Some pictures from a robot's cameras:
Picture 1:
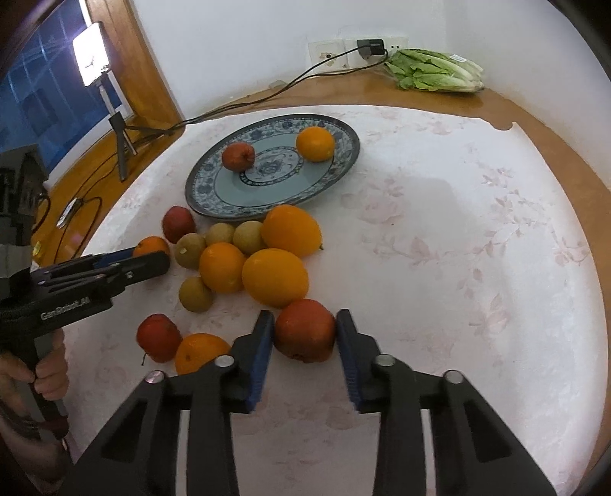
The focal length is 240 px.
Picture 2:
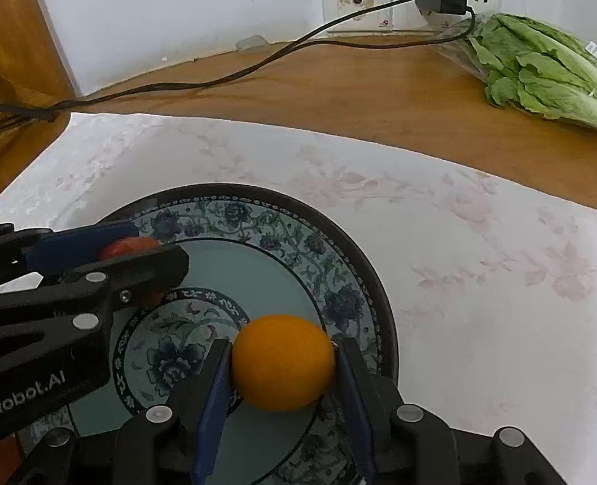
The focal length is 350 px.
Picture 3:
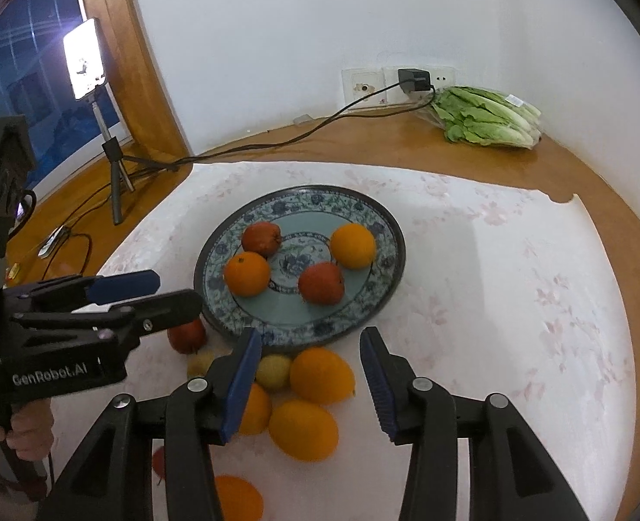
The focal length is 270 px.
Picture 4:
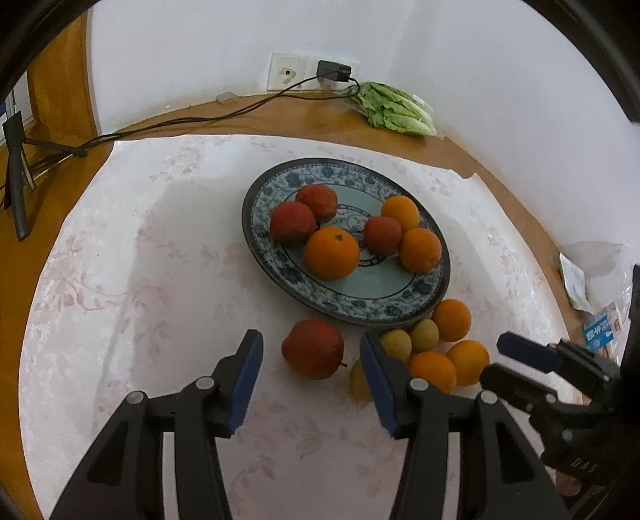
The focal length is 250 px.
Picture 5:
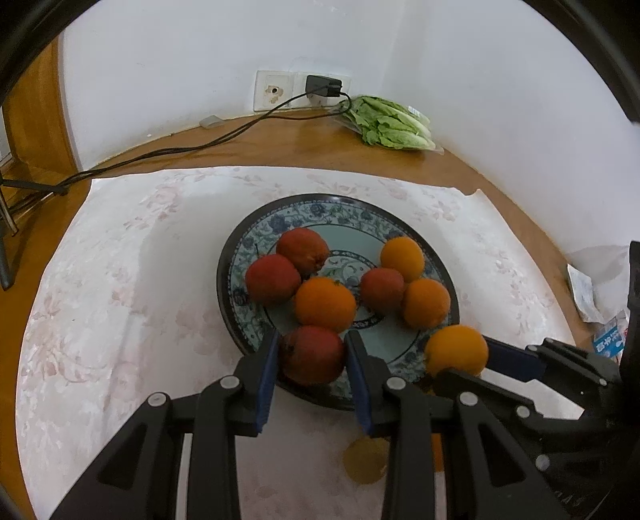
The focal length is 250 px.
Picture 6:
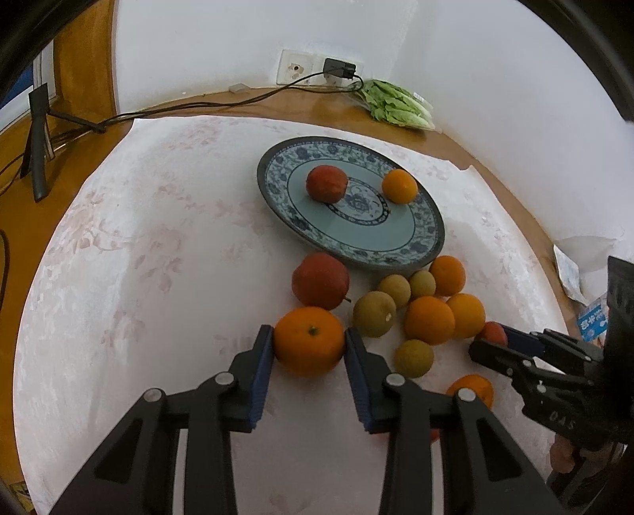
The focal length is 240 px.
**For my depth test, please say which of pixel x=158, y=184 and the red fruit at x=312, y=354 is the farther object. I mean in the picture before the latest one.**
pixel x=158, y=184

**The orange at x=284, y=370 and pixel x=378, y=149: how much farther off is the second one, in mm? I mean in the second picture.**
about 118 millimetres

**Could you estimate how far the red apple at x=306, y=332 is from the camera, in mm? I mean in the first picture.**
about 104 millimetres

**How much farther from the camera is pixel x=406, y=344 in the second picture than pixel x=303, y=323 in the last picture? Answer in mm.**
28 millimetres

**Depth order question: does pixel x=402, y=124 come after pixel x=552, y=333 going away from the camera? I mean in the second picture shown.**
yep

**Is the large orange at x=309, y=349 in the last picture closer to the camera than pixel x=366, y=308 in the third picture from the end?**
yep

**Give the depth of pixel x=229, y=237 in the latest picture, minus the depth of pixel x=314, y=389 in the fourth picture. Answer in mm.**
31 millimetres

